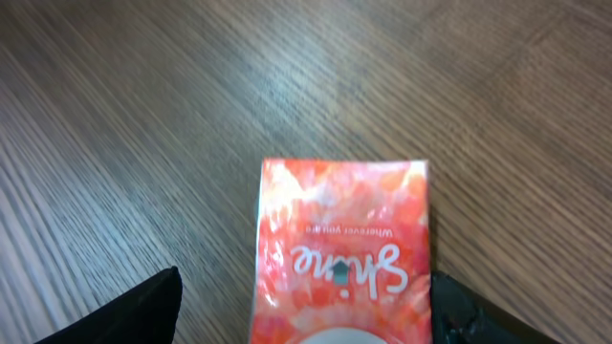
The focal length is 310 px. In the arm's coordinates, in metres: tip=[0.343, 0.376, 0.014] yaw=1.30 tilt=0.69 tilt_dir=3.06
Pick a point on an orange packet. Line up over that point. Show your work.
Orange packet: pixel (342, 273)
Going straight down, the gripper lands at: (302, 284)
Error right in the image: about 0.013 m
Error up in the image: about 0.003 m
Image right, in the arm's axes = (cos(yaw), sin(yaw)) = (cos(1.30), sin(1.30)) = (0.267, 0.964)
Image up, in the arm's axes = (-sin(yaw), cos(yaw)) = (-0.964, 0.267)
Move = error right * image right + error up * image up = 0.013 * (0.267, 0.964) + 0.003 * (-0.964, 0.267) = (0.001, 0.013) m
Goal = tip + move = (0.343, 0.376) + (0.001, 0.013) = (0.344, 0.389) m
Distance to move = sqrt(0.001^2 + 0.013^2) = 0.013 m
Already lined up (within 0.02 m)? 0.013 < 0.02, so yes
